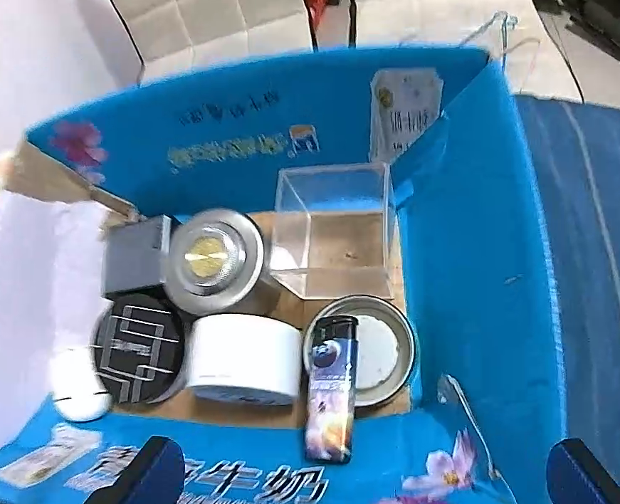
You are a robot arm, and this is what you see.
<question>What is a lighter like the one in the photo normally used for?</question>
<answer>It is used to make a small flame for lighting things such as candles.</answer>
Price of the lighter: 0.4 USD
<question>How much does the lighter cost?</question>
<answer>The lighter costs 0.4 USD.</answer>
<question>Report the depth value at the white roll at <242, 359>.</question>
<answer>9.2 in</answer>
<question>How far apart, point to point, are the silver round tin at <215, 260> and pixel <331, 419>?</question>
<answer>4.7 in</answer>
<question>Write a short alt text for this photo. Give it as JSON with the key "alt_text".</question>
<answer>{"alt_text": "An open blue box holding a clear square container, several round containers and a lighter with a colorful picture on it."}</answer>
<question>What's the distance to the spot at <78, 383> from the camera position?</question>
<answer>11.4 in</answer>
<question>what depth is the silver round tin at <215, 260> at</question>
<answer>10.6 in</answer>
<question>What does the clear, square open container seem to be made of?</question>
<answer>Clear plastic</answer>
